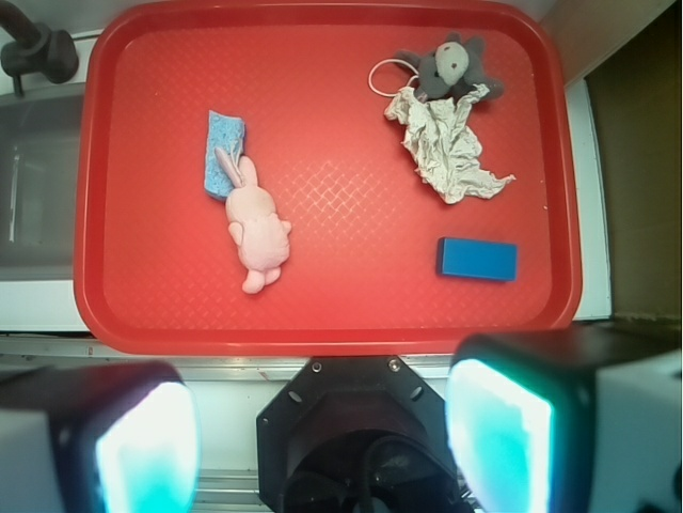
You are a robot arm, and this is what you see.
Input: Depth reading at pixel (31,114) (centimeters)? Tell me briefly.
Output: About 29.6 centimeters from the camera.
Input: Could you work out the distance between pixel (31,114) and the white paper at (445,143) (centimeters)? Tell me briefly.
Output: Around 36.5 centimeters, point to point.
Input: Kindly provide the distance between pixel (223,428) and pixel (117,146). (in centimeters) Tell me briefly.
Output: Looks like 25.2 centimeters.
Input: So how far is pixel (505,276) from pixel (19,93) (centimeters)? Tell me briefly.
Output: roughly 46.2 centimeters
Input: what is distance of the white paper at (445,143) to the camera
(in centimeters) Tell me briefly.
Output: 26.7 centimeters from the camera.
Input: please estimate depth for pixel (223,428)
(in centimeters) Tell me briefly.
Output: Its depth is about 28.0 centimeters.
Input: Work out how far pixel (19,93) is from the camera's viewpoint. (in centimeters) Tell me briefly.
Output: The depth is 29.7 centimeters.
